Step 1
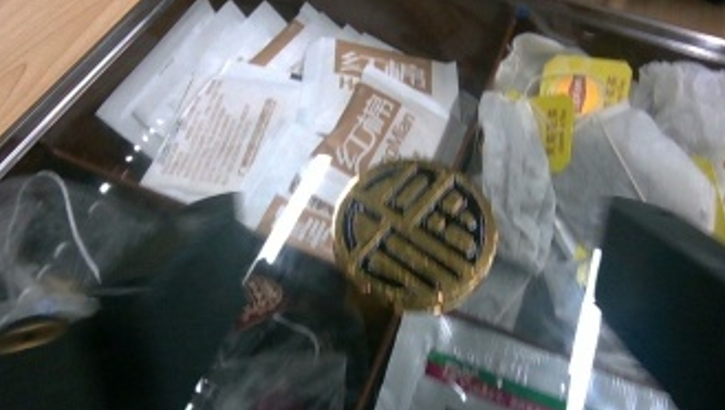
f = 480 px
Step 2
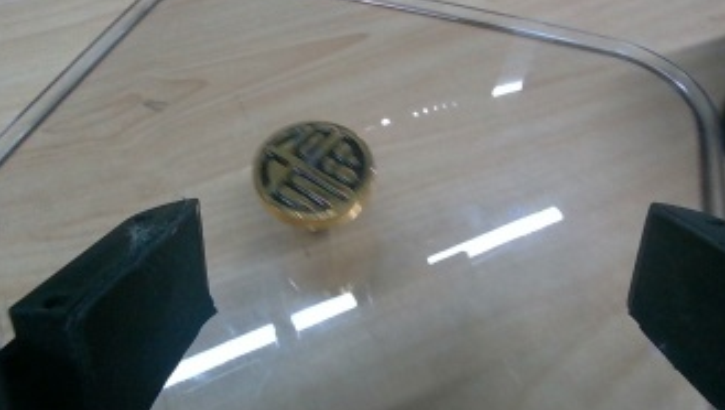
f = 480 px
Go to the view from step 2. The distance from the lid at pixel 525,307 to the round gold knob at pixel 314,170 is 7.5 centimeters.
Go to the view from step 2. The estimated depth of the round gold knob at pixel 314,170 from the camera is 12.9 centimeters.
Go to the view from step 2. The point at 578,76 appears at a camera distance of 19.6 centimeters.
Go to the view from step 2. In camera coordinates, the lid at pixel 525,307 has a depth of 14.2 centimeters.
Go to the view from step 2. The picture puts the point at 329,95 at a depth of 19.2 centimeters.
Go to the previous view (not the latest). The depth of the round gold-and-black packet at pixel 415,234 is 9.6 centimeters.
